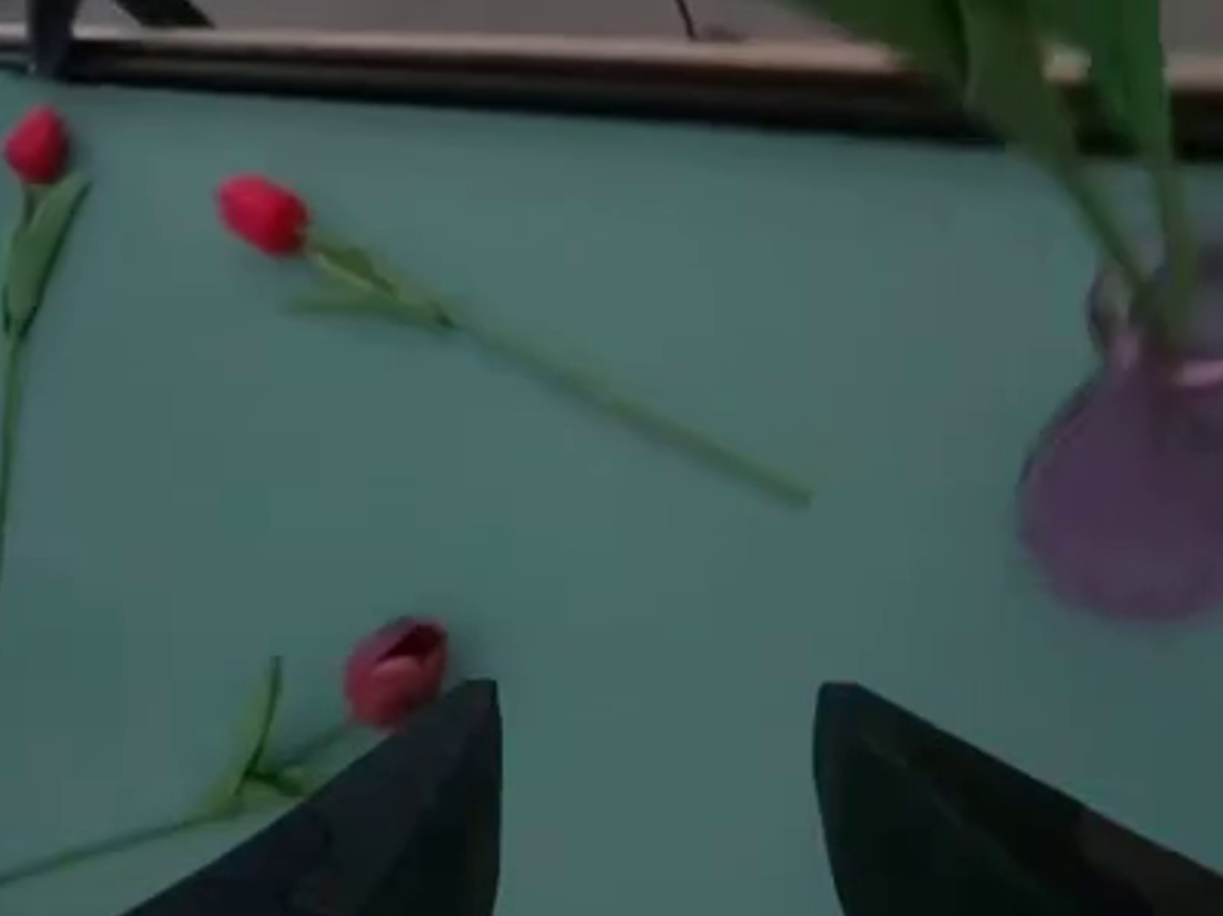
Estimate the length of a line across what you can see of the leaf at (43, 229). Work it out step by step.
Physical size ~ 9.2 cm
Edges: (6, 320), (65, 179)
Size in the image = sqrt((65 - 6)**2 + (320 - 179)**2) = 153 px
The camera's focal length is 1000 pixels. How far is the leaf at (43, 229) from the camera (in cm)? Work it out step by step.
Depth = focal length * physical size / size in the image = 1000 * 9.2 / 153 = 60.1 cm
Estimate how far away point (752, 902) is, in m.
0.327
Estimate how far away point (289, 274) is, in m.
0.494
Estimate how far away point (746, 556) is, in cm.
35.8
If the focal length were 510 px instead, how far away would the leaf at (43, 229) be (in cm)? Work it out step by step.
Depth = focal length * physical size / size in the image = 510 * 9.2 / 153 = 30.7 cm
